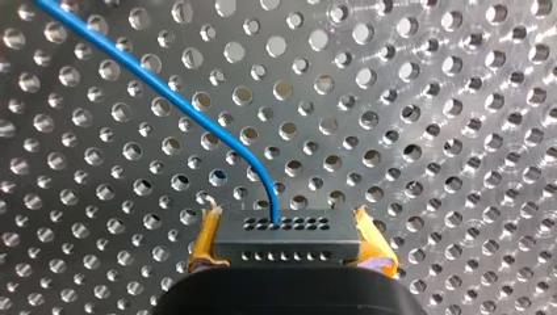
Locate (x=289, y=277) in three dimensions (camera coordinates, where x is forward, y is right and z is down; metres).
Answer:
(0.082, 0.002, 0.023)

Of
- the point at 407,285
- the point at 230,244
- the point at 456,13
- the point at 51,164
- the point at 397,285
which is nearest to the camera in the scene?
the point at 397,285

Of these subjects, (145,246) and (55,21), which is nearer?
(55,21)

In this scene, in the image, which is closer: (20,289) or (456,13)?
(456,13)

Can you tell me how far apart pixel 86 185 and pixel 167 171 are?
0.145 feet

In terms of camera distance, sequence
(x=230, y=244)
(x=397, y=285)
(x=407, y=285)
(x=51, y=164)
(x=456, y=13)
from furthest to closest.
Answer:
(x=407, y=285), (x=51, y=164), (x=456, y=13), (x=230, y=244), (x=397, y=285)

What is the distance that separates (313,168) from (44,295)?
0.572 feet

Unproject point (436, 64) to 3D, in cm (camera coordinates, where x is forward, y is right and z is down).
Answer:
(18.7, 7.4, -4.9)

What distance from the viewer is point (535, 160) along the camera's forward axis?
0.203 meters

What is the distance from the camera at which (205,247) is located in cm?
11.6

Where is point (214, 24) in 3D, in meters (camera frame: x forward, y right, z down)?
(0.182, -0.030, -0.066)

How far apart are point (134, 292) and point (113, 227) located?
0.042 m

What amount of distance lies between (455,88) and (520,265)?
0.364 ft

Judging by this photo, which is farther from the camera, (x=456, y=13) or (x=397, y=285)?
(x=456, y=13)

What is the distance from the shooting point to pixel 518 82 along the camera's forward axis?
190 mm

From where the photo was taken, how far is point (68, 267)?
0.739 feet

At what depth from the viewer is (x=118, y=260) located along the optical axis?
223 millimetres

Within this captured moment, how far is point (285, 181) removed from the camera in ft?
0.680

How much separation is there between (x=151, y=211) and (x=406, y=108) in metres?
0.144

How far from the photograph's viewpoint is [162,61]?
0.614ft

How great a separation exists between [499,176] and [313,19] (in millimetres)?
125

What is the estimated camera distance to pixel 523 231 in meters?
0.216

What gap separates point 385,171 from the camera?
0.205 metres
